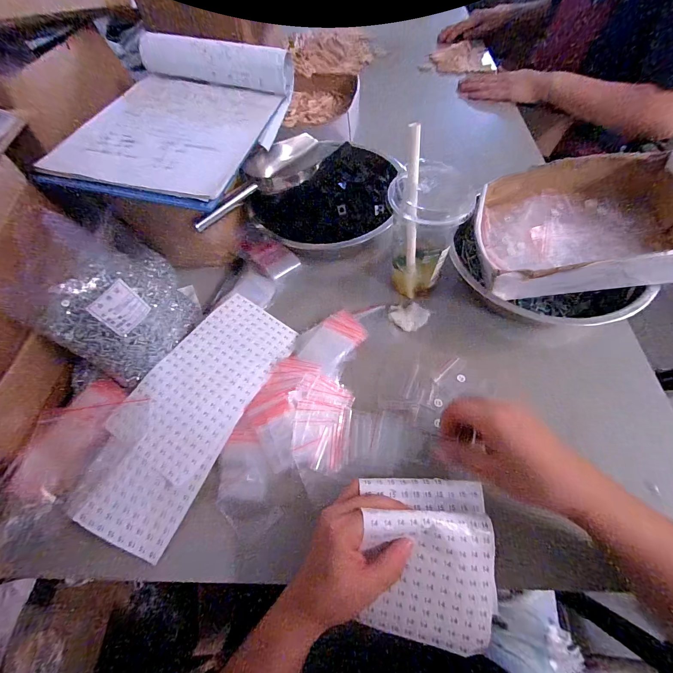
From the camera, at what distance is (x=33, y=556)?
1.161 feet

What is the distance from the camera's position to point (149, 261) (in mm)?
440

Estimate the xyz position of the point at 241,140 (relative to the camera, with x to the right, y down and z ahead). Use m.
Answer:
(-0.124, -0.254, 0.414)

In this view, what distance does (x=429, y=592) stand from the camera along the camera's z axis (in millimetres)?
285

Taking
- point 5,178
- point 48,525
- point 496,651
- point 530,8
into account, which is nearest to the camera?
point 5,178

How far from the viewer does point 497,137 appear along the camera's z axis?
0.675m

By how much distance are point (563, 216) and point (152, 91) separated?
598 mm

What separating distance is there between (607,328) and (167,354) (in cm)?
56.6

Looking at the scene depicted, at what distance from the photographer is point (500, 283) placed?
40.2cm

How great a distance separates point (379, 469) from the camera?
362mm

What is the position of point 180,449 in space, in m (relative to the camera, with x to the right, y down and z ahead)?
(-0.176, 0.127, 0.358)

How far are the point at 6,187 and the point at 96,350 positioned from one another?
0.186 m

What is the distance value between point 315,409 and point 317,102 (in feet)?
2.122

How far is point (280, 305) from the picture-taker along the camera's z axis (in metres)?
0.469

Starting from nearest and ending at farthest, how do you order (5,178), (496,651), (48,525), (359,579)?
(359,579)
(5,178)
(48,525)
(496,651)

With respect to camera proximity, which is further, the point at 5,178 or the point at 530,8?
the point at 530,8

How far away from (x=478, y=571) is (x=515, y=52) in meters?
1.112

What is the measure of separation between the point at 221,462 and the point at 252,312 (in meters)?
0.200

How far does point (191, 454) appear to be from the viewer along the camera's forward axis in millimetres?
357

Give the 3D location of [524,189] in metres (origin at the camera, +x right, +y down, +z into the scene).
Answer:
(0.267, -0.208, 0.452)

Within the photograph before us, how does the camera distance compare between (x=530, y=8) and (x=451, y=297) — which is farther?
(x=530, y=8)

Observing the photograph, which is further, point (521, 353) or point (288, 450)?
point (521, 353)

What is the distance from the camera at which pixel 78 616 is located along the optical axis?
368mm
